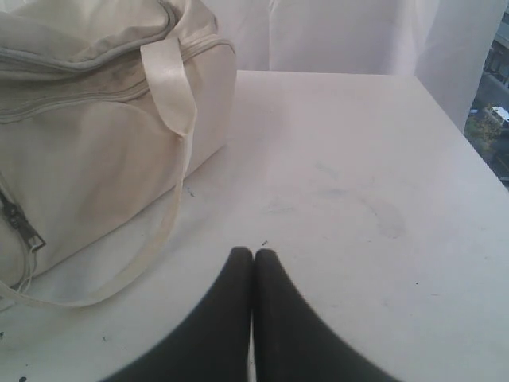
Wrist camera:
Query: Need the left-right offset of the zipper slider wrt the fingertips. Report lengths in mm.
Result: 158 millimetres left
Query: How far laterally do the gripper fingers have to travel to be aligned with the bag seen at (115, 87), in mm?
Result: 106 millimetres left
Query: how far up or down should you move the gripper, in its own frame, to line up on the bag, in mm?
Result: 27 millimetres up
Query: For this image, determine the depth of the zipper slider. Report lengths in mm.
Result: 268 millimetres
